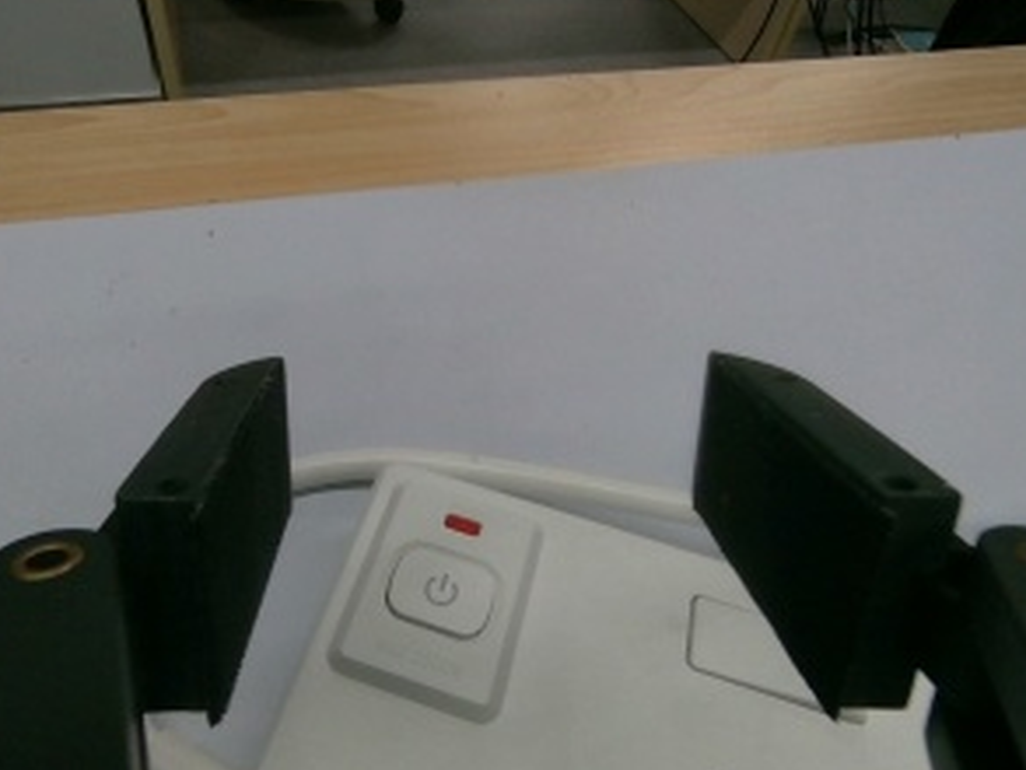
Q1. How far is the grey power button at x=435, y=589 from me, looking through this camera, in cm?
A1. It's 13.2 cm away.

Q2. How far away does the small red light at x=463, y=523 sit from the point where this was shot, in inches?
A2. 5.5 in from the camera.

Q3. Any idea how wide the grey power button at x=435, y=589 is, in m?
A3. Just about 0.018 m.

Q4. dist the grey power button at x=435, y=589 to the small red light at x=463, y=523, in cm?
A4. 1.4 cm or so.

